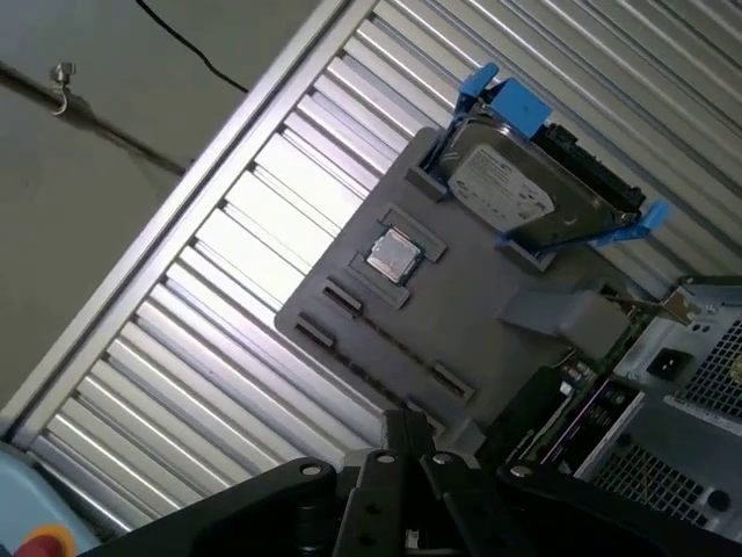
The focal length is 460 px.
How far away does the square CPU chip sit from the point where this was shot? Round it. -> 36 centimeters
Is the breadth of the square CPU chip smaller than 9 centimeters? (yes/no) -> yes
